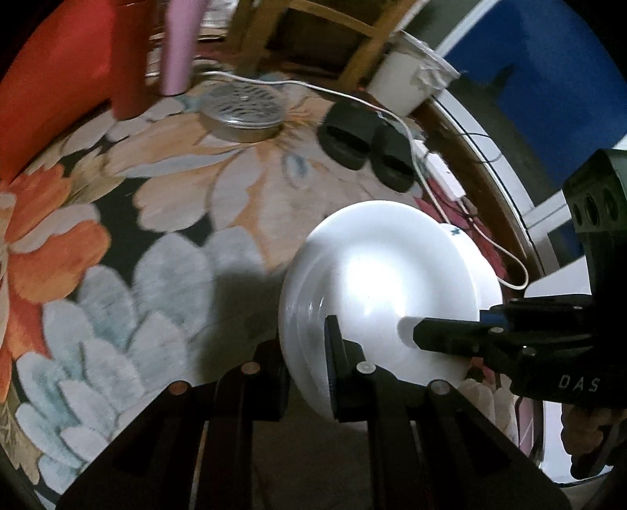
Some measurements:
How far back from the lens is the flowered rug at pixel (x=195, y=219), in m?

Its depth is about 0.237 metres.

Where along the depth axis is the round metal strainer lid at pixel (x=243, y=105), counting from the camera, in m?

Approximately 0.292 metres.

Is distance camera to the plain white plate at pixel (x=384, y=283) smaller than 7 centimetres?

no

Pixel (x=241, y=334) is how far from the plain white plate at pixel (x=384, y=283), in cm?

Roughly 14.3 centimetres.

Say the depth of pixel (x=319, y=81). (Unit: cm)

Close to 50.6 centimetres.

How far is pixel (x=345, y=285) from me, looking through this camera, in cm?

Depth: 13.8 centimetres.

